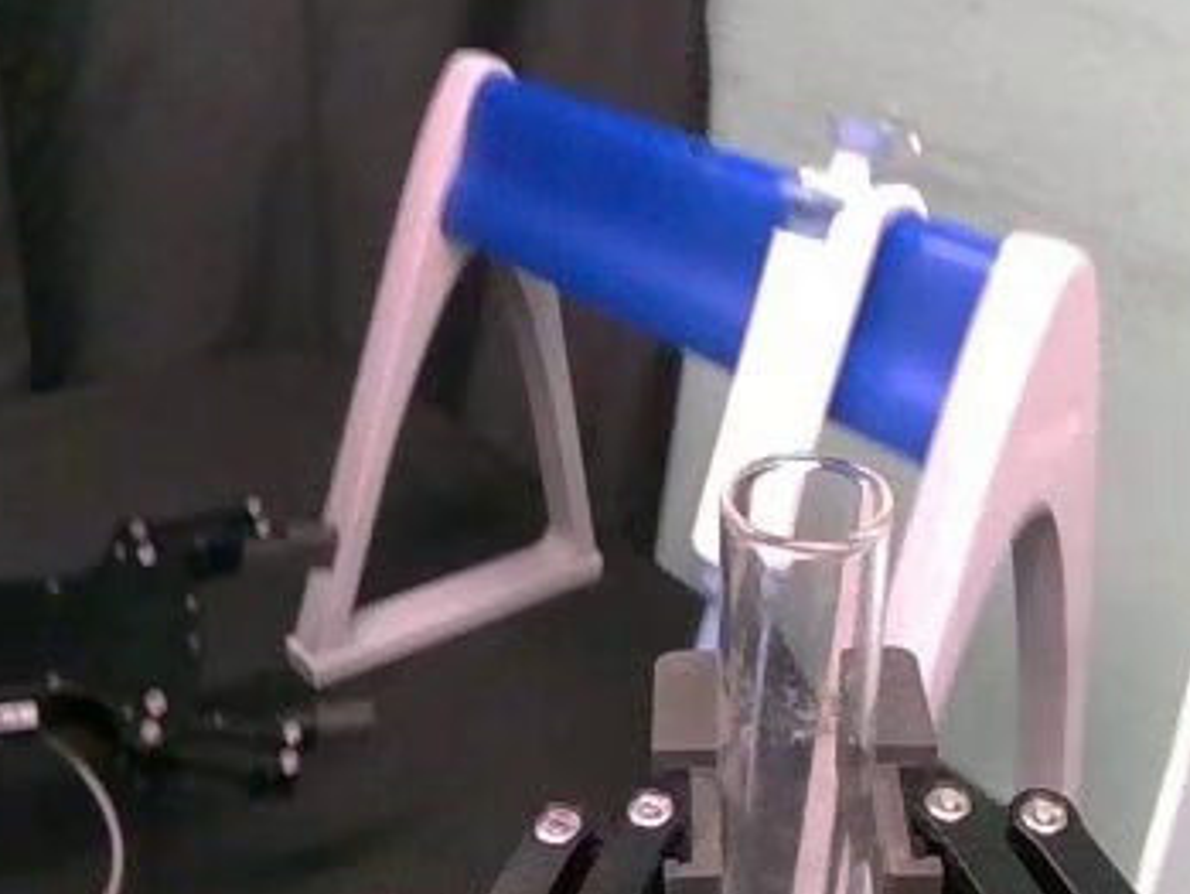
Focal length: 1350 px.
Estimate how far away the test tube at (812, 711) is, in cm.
14.4
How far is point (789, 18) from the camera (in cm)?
98.6
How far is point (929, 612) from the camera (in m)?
0.383
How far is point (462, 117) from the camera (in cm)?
56.0
